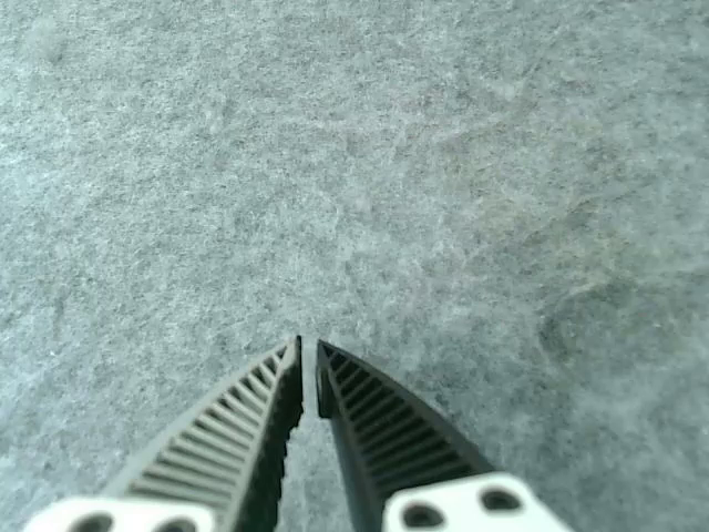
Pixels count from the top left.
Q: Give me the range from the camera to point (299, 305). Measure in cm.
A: 18.1cm
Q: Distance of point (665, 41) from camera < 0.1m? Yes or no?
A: no
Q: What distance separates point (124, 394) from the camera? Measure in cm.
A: 17.5cm
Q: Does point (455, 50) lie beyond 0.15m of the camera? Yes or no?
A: yes
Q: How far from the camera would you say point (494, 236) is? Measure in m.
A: 0.182m
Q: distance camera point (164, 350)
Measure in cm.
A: 18.0cm
